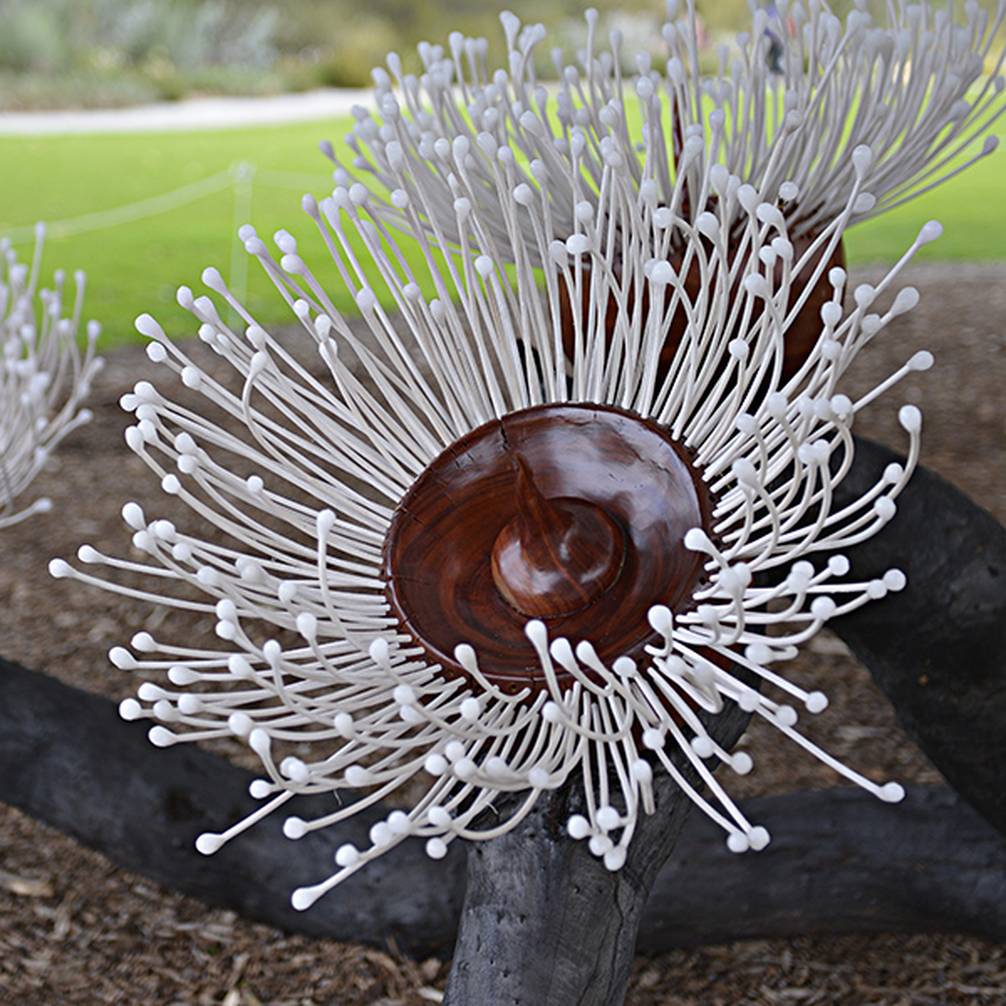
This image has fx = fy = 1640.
- Measure the width of the central wooden boss at (545, 539) from the image. In metres, please. Leave out the unit.
= 0.28
- Estimate how far from the lens the flower sculpture at (508, 512) is. In metres, please. Leave out the unit.
= 1.40
- How about the flower sculpture at (508, 512), does it exceed 1.4 metres across? Yes or no?
= No.
- Could you estimate how far the central wooden boss at (545, 539) is from the camera in metres? Leave out the unit.
= 1.31
